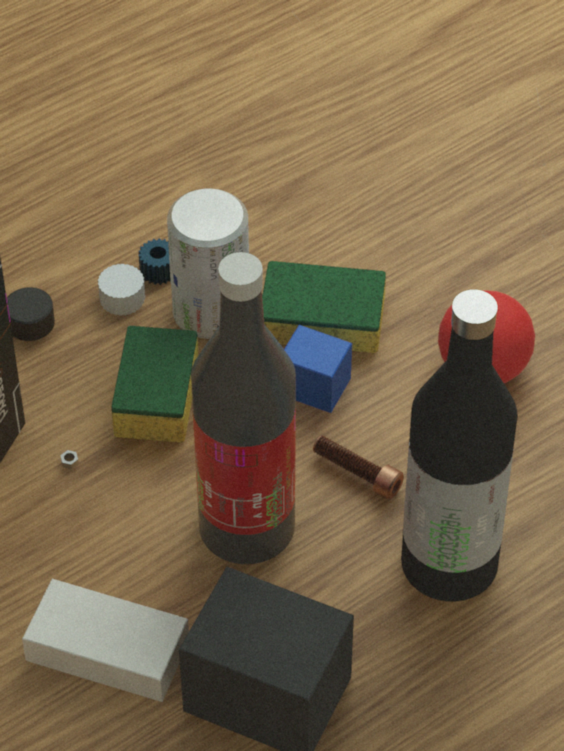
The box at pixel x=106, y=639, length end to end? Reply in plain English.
Probably 0.11 m.
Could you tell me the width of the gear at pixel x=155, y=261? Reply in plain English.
Probably around 0.03 m.
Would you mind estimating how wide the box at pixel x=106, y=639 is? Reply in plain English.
Looks like 0.06 m.
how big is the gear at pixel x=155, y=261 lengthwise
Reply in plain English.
About 0.04 m.
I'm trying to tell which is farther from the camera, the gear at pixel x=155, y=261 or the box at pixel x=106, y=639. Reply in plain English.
Farther: the gear
